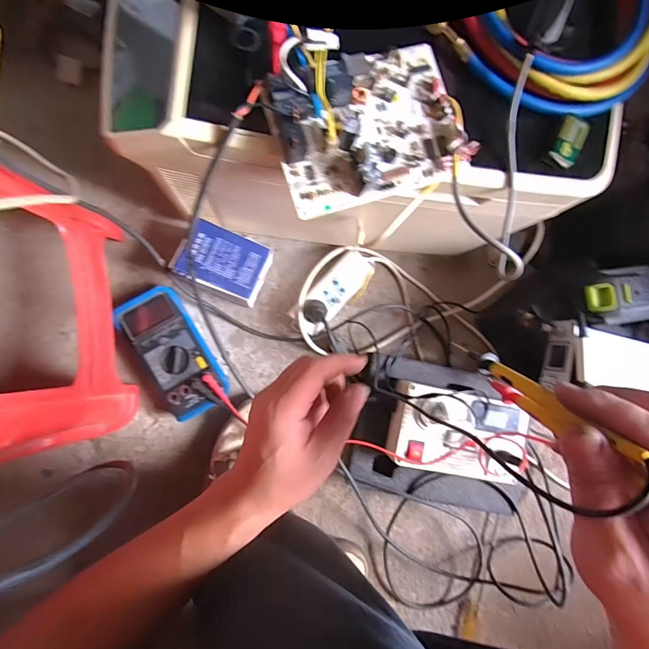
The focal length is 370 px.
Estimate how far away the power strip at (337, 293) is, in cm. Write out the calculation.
Edge pixels: (372, 263), (307, 331)
Real size ≈ 15.6 cm
Size in pixels = √((372 − 307)² + (331 − 263)²) = 94 px
Distance from the camera = focal length × real size / size in pixels = 370 × 15.6 / 94 = 61.4 cm
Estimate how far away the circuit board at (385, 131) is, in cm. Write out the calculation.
Edge pixels: (291, 195), (478, 142)
Real size ≈ 16.8 cm
Size in pixels = √((478 − 291)² + (195 − 142)²) = 194 px
Distance from the camera = focal length × real size / size in pixels = 370 × 16.8 / 194 = 32.0 cm
